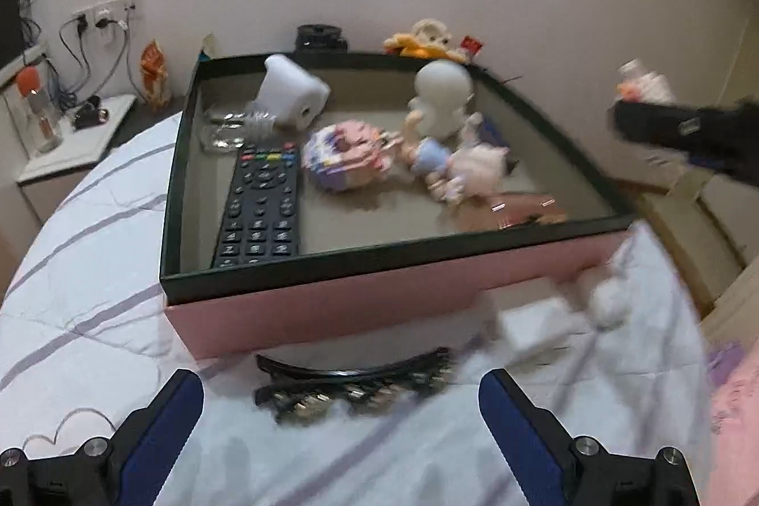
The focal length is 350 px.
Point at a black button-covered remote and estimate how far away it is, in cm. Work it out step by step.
Location: (262, 200)
Edge pixels: (226, 202), (297, 204)
Apparent size = √((297 − 226)² + (204 − 202)²) = 71 px
Actual size ≈ 4.1 cm
Distance from the camera = focal length × actual size ÷ apparent size = 350 × 4.1 ÷ 71 = 20.2 cm
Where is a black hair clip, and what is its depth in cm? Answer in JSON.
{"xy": [300, 393], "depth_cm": 14.1}
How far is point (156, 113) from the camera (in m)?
0.868
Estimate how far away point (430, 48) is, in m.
0.765
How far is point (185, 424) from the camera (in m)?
0.094
